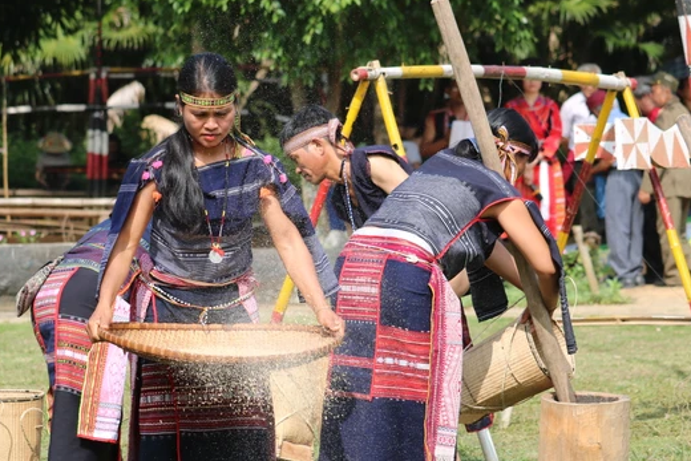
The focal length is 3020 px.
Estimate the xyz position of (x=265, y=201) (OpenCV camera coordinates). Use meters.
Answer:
(-0.26, -0.09, 9.64)

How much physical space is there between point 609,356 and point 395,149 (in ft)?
22.1

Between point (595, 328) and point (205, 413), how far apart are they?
12.6 metres

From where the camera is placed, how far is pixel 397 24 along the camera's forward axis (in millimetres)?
25859

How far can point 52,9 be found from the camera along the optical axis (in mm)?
35246

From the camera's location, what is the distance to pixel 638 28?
117 feet

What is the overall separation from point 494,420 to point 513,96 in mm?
14740

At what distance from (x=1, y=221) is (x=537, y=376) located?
702 inches

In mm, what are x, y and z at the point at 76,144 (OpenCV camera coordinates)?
(-4091, -1313, 45859)

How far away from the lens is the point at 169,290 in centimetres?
960

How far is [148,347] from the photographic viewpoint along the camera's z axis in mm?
8534

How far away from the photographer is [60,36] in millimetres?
42087

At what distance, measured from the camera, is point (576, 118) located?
2768 centimetres

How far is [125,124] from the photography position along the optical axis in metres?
42.4

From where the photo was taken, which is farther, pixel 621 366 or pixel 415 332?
pixel 621 366

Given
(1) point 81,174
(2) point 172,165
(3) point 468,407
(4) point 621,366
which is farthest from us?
(1) point 81,174

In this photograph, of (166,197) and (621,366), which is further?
(621,366)

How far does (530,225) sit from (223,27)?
14.5 m

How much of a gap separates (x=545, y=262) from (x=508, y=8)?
16360 mm

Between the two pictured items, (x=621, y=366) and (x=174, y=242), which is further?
(x=621, y=366)

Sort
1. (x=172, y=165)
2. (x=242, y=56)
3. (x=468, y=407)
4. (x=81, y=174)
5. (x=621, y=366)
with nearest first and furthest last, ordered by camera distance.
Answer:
(x=172, y=165)
(x=468, y=407)
(x=621, y=366)
(x=242, y=56)
(x=81, y=174)

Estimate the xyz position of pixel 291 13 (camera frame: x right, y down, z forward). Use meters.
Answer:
(-0.47, -1.88, 26.20)

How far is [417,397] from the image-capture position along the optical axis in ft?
34.0
